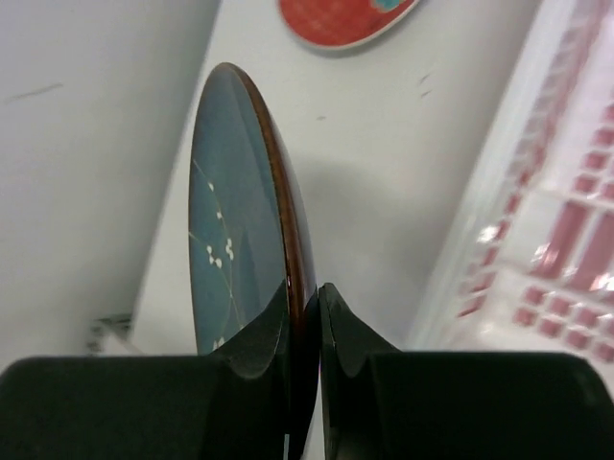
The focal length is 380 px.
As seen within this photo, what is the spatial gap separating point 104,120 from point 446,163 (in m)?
0.505

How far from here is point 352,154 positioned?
428 millimetres

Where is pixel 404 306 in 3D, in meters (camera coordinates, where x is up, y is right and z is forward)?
(-0.073, 0.092, 0.384)

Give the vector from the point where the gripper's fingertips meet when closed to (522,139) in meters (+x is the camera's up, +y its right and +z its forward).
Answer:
(0.077, 0.123, 0.068)

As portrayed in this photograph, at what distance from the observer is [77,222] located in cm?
59.4

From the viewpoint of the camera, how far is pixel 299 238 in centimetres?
12.0

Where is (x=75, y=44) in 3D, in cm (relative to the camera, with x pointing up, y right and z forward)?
(26.0, -32.6, 51.0)

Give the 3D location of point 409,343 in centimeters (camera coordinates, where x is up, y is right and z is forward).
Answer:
(-6.7, 5.9, 23.3)

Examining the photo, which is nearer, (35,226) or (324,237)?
(324,237)

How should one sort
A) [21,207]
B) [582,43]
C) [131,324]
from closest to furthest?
[582,43] < [21,207] < [131,324]

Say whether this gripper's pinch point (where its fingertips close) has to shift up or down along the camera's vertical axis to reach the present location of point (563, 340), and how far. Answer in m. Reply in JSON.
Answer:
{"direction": "down", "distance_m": 0.065}

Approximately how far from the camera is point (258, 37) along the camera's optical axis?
515 millimetres

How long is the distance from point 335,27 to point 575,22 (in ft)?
0.925

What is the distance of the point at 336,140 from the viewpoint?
440 millimetres

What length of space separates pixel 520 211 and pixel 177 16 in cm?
59.7

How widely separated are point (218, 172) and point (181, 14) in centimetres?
53.2

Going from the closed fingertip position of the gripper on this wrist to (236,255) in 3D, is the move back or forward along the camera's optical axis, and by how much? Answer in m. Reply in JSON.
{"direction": "forward", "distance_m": 0.063}

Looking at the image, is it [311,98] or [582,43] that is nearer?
[582,43]

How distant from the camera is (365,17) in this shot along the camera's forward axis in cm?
41.5

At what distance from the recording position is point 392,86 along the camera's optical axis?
16.06 inches

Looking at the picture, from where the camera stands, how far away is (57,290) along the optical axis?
605mm

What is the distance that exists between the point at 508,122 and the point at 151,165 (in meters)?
0.596

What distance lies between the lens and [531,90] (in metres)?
0.209

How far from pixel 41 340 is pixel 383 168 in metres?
0.612

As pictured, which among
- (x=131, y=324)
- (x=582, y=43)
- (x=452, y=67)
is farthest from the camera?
(x=131, y=324)

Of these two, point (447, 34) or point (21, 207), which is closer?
point (447, 34)

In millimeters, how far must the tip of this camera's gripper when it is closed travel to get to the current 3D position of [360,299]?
270
